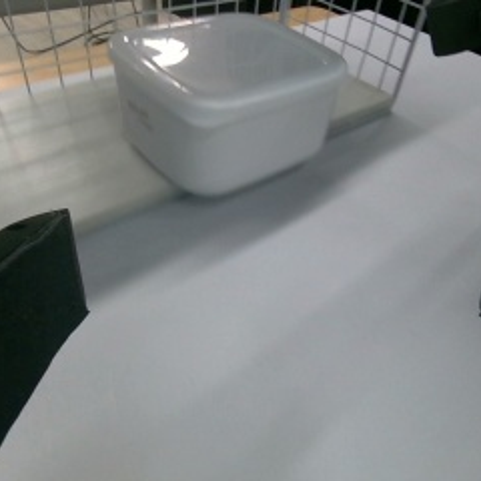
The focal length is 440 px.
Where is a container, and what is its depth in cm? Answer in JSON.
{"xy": [227, 81], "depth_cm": 23.5}
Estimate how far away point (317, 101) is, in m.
0.264
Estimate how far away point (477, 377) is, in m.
0.210
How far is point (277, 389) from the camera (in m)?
0.195
